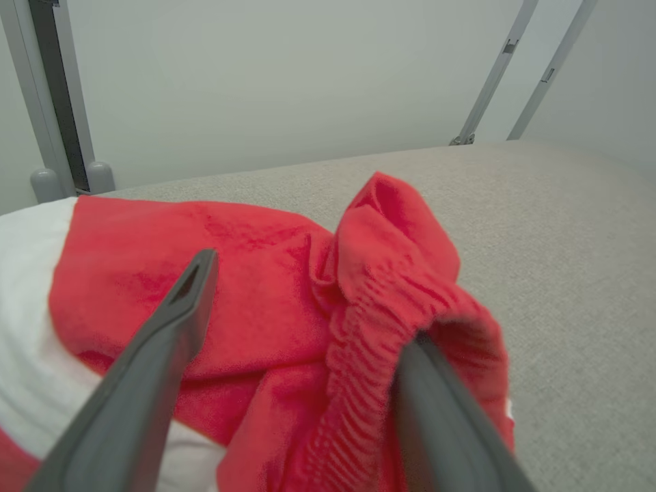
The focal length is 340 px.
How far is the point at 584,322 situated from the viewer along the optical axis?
27.0cm

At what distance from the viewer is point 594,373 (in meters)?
0.236

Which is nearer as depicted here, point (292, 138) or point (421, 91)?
point (292, 138)

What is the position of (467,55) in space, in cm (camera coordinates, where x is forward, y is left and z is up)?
(86.4, -34.8, 47.9)

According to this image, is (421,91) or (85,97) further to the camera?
(421,91)

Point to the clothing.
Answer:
[262, 272]

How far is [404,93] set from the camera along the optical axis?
2.714ft

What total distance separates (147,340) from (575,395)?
253 mm

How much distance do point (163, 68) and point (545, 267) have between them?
558mm

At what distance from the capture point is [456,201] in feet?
1.232

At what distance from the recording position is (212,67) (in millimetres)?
523

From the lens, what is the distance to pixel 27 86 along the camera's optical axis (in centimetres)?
38.7

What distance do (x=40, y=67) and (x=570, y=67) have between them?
110.1 centimetres

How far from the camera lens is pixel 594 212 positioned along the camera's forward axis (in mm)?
434

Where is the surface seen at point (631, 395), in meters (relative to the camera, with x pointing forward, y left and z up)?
(0.230, -0.197, -0.097)

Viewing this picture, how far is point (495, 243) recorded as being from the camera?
12.75 inches

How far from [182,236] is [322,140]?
693mm

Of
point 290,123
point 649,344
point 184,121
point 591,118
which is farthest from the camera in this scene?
point 591,118
